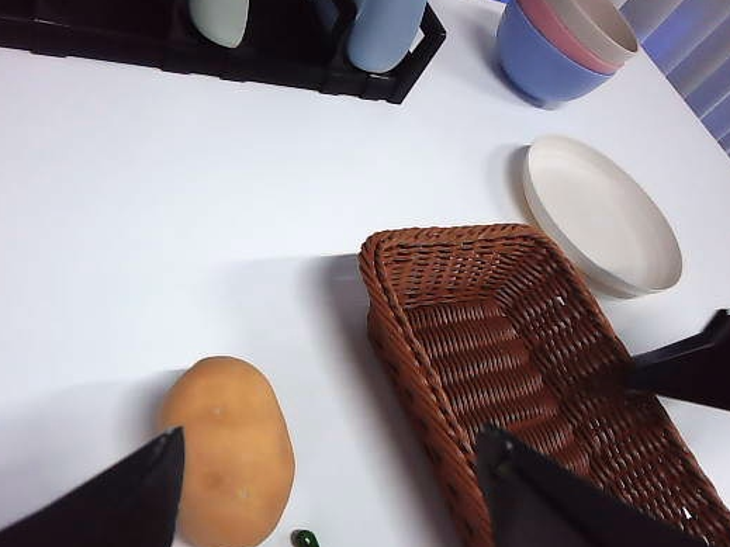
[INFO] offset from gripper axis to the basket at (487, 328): right by 11.7 centimeters, down by 10.3 centimeters
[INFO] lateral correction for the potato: left by 3.9 centimeters
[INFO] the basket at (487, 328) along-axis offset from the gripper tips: 33.2 centimeters
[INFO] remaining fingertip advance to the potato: 12.2 centimeters
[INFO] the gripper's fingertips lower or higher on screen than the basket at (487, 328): lower
